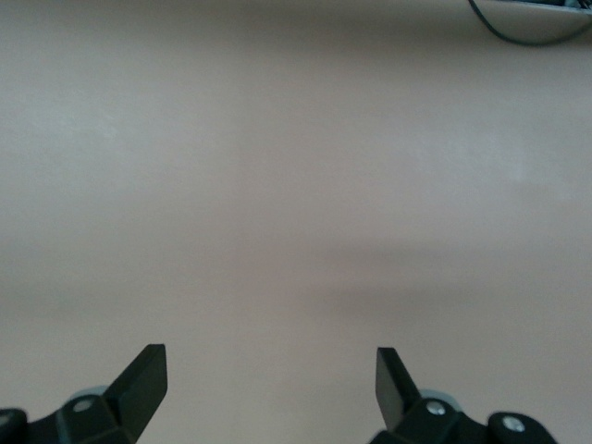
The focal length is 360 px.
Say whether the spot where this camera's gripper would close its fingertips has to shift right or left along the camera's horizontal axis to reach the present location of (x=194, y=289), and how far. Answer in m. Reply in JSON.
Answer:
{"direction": "left", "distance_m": 0.155}

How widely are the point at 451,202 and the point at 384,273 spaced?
6.46 inches

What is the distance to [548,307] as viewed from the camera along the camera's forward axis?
2.091 feet

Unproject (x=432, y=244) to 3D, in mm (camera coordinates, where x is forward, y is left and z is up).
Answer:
(601, -226, -36)

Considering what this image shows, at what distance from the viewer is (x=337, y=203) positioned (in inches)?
22.77

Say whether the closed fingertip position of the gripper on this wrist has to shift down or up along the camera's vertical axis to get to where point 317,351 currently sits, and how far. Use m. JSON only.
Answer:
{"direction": "down", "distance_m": 0.157}

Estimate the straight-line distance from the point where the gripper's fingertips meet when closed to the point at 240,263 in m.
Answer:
0.418

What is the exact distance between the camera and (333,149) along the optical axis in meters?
0.567

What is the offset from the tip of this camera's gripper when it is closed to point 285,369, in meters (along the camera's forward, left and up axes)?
(0.438, 0.011, -0.187)

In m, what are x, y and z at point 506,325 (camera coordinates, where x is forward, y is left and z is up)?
(0.633, -0.371, -0.181)

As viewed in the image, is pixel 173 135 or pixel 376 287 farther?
pixel 376 287

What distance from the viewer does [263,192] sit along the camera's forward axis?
56.6cm

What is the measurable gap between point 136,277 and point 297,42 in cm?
44.0

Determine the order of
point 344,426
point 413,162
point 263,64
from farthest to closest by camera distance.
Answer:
1. point 344,426
2. point 413,162
3. point 263,64

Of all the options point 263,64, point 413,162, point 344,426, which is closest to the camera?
point 263,64

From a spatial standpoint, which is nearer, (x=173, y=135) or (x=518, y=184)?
(x=173, y=135)

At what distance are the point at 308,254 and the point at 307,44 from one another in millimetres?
326

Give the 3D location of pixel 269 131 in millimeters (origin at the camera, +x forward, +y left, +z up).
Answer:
(555, 45, 142)

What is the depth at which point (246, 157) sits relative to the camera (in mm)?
556

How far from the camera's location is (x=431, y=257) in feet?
1.982

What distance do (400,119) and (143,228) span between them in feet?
1.443

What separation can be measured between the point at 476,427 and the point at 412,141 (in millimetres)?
529

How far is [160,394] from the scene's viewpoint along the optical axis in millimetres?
145

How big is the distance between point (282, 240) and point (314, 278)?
0.082 meters

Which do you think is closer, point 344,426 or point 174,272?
point 174,272

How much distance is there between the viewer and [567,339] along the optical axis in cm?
65.0

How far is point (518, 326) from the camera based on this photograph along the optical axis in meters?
0.635
